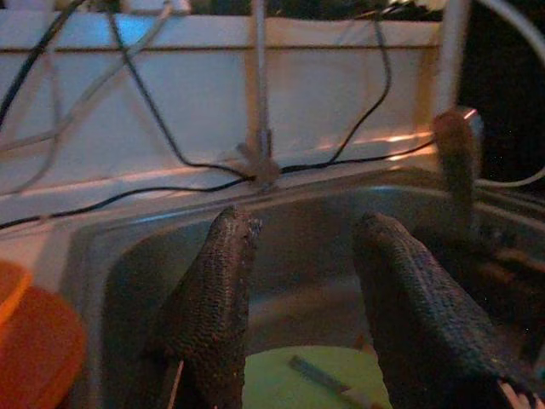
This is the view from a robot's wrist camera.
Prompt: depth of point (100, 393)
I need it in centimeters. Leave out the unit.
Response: 20.6

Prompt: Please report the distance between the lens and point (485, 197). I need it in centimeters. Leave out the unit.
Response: 46.5

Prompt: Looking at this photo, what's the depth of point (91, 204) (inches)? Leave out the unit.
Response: 18.0

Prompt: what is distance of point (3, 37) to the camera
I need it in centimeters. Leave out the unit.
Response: 34.8

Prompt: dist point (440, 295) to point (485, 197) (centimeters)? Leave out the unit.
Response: 47.8

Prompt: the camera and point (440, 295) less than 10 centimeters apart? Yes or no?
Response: Yes

